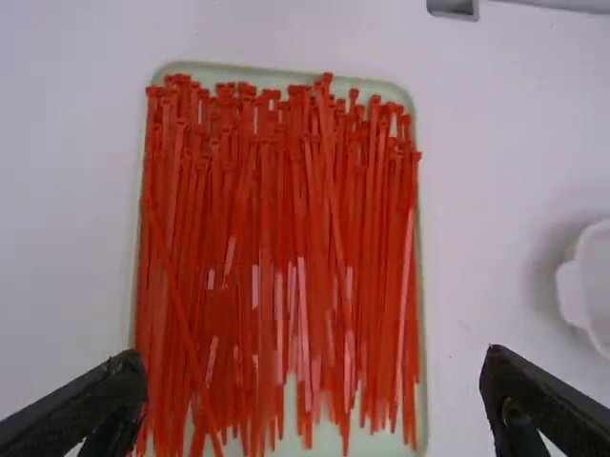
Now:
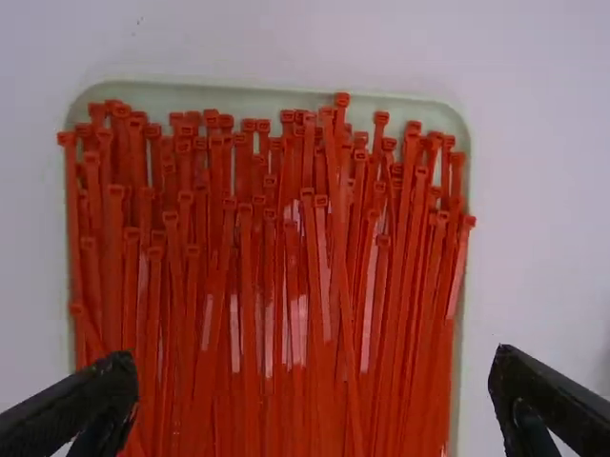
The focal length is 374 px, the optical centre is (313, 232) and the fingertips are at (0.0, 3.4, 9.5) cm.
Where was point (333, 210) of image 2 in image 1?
[323, 147]
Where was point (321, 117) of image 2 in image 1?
[315, 88]
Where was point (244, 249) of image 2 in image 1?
[263, 168]
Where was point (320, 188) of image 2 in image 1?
[314, 133]
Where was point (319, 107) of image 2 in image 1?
[313, 82]
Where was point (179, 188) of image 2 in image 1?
[221, 125]
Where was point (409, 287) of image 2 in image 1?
[379, 197]
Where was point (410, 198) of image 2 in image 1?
[376, 142]
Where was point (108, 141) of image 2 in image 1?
[176, 95]
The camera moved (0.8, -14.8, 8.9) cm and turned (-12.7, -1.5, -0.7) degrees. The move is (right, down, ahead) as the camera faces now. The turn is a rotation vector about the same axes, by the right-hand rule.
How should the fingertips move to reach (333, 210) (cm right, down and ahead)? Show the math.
In image 1: (323, 147)
Lens distortion: small
Corrected for the turn = (323, 147) rotated by (12.7, 1.5, 0.7) degrees = (336, 54)
Shift in y = 54 - 210 = -156 px
Pixels from centre = 54 - 232 = -178 px
Depth = (focal length * move down - pixels from centre * move ahead) / shift = (374 * (-14.8) - (-178) * 8.9) / (-156) = (-5535.2 - (-1584.2)) / (-156) = -3951 / (-156) = 25.3 cm
Right of the camera = (x - centre x) * depth / focal length = (333 - 313) * 25.3 / 374 = 1.4 cm
Down from the camera = (y - centre y) * depth / focal length = (210 - 232) * 25.3 / 374 = -1.5 cm
From the fingertips = (right, down, depth) - fingertips = (1.4, -1.5, 25.3) - (0.0, 3.4, 9.5) = (1.4, -4.9, 15.8) cm
Between the fingers? no
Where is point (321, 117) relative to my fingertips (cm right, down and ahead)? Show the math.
In image 1: (315, 88)
Lens distortion: small
Corrected for the turn = (315, 88) rotated by (12.7, 1.5, 0.7) degrees = (328, -18)
Shift in y = -18 - 117 = -135 px
Pixels from centre = -18 - 232 = -250 px
Depth = (focal length * move down - pixels from centre * move ahead) / shift = (374 * (-14.8) - (-250) * 8.9) / (-135) = (-5535.2 - (-2225)) / (-135) = -3310.2 / (-135) = 24.5 cm
Right of the camera = (x - centre x) * depth / focal length = (321 - 313) * 24.5 / 374 = 0.5 cm
Down from the camera = (y - centre y) * depth / focal length = (117 - 232) * 24.5 / 374 = -7.5 cm
From the fingertips = (right, down, depth) - fingertips = (0.5, -7.5, 24.5) - (0.0, 3.4, 9.5) = (0.5, -10.9, 15.0) cm
Between the fingers? no
